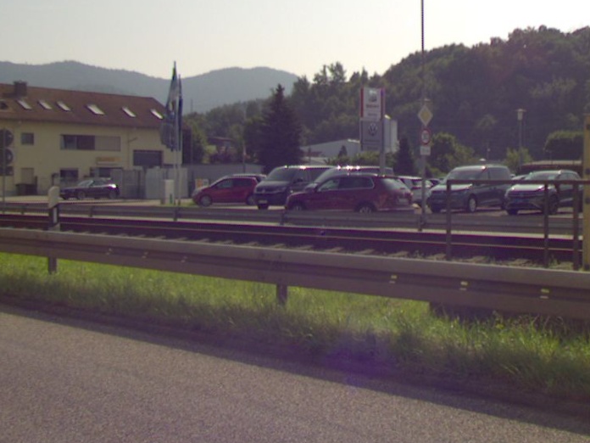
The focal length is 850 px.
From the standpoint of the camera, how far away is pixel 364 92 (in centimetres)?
3376

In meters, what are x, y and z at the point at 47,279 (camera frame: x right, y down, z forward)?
(-3.09, 0.69, 10.89)

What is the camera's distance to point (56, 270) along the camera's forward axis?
11.7 metres

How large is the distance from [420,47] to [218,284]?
67.0 feet

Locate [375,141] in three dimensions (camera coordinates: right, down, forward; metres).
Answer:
(3.29, -3.21, 34.29)

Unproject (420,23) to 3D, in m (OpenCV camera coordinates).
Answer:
(4.33, -6.60, 28.47)

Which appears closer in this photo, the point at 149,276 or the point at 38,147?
the point at 149,276

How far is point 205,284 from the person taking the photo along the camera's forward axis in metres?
10.1

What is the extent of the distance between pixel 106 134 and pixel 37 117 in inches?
283

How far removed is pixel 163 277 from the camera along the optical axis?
33.2ft

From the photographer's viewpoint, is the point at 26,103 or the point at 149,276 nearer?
the point at 149,276

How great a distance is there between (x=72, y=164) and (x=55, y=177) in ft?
7.04

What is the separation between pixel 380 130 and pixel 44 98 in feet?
174

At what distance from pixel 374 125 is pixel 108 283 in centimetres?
2476

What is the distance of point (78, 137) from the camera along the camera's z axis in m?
77.8

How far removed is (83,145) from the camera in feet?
257

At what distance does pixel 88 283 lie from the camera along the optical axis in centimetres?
948

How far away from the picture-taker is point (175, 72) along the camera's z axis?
41.4m

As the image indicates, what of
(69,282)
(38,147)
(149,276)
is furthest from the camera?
(38,147)

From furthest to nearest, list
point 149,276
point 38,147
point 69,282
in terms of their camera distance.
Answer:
point 38,147
point 149,276
point 69,282

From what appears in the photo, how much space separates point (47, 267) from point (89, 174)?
68482 mm

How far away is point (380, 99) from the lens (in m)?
34.6
